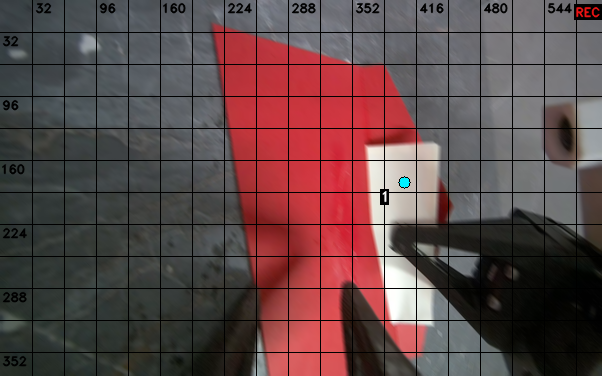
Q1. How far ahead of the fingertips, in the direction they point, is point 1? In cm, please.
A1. approx. 7.1 cm

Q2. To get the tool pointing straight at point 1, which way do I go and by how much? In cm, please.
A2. 7.6 cm to the right and 1.8 cm up

